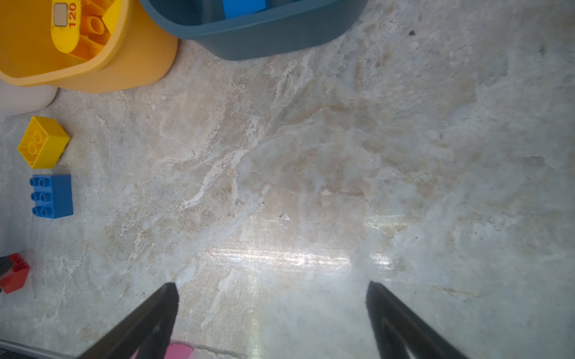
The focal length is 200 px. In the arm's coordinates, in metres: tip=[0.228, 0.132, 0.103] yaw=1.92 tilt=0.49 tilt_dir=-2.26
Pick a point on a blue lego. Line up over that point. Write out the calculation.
Blue lego: pixel (51, 196)
Where the gripper would land: (297, 233)
Error right in the picture ~ -0.284 m
Error up in the picture ~ 0.025 m
Picture right, in the arm's axes = (cos(yaw), sin(yaw)) = (cos(1.92), sin(1.92)) = (-0.342, 0.940)
Picture up, in the arm's axes = (-sin(yaw), cos(yaw)) = (-0.940, -0.342)
Move = error right * picture right + error up * picture up = -0.284 * (-0.342, 0.940) + 0.025 * (-0.940, -0.342) = (0.074, -0.276) m
New position = tip + move = (0.228, 0.132) + (0.074, -0.276) = (0.302, -0.144) m
Distance to move = sqrt(0.074**2 + (-0.276)**2) = 0.286 m
Lined up before moving (within 0.02 m)? 0.286 >= 0.02, so no
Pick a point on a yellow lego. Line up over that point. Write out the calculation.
Yellow lego: pixel (45, 140)
Where the gripper would land: (297, 233)
Error right in the picture ~ -0.283 m
Error up in the picture ~ 0.086 m
Picture right, in the arm's axes = (cos(yaw), sin(yaw)) = (cos(1.92), sin(1.92)) = (-0.342, 0.940)
Picture up, in the arm's axes = (-sin(yaw), cos(yaw)) = (-0.940, -0.342)
Move = error right * picture right + error up * picture up = -0.283 * (-0.342, 0.940) + 0.086 * (-0.940, -0.342) = (0.016, -0.295) m
New position = tip + move = (0.228, 0.132) + (0.016, -0.295) = (0.244, -0.163) m
Distance to move = sqrt(0.016**2 + (-0.295)**2) = 0.295 m
Lined up before moving (within 0.02 m)? 0.295 >= 0.02, so no
